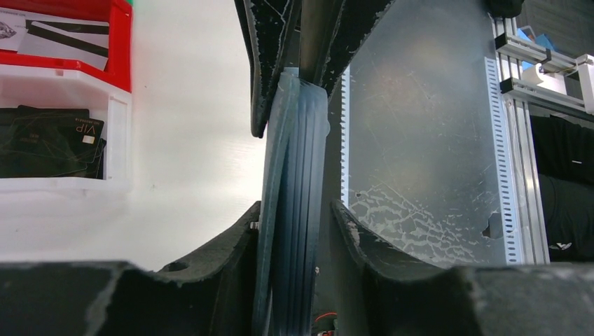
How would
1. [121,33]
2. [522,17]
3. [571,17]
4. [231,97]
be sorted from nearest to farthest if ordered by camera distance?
[121,33] → [231,97] → [522,17] → [571,17]

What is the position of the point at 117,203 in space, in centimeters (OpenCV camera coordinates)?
(-22.0, 4.1, 35.9)

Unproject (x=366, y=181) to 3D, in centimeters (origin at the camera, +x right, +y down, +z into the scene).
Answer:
(10.3, 2.2, 48.6)

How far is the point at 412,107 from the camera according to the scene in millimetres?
557

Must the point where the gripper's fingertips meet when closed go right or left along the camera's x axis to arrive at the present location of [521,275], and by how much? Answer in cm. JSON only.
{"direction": "right", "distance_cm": 2.7}

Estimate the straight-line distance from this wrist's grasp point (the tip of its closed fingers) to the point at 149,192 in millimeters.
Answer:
292

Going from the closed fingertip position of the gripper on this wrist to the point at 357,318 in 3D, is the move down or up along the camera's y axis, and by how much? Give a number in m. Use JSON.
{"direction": "down", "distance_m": 0.020}

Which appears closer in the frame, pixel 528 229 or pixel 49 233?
pixel 49 233

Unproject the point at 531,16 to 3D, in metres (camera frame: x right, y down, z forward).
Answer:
(1.746, -1.160, 2.280)

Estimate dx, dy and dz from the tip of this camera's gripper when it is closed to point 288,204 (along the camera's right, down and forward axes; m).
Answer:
(-0.002, -0.008, -0.061)

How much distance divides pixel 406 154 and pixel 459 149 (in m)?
0.131

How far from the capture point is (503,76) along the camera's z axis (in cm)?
67.2

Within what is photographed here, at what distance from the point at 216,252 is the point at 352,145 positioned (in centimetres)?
42.3

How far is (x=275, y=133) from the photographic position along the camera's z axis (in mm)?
84

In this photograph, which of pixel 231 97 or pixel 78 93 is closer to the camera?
pixel 78 93

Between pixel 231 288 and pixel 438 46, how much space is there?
0.681 metres

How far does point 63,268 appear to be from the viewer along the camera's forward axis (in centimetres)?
3.5

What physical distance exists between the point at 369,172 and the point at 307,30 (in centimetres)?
42.1

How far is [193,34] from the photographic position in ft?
1.433

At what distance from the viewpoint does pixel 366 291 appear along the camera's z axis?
67mm

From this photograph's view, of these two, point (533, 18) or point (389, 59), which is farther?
point (533, 18)

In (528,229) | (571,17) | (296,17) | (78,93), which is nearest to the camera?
(296,17)

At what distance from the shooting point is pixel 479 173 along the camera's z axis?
1.918 ft

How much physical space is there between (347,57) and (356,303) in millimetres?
71

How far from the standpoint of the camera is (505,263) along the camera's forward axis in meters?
0.559

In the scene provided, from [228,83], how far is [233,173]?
13.4 cm

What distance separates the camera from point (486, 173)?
1.939 ft
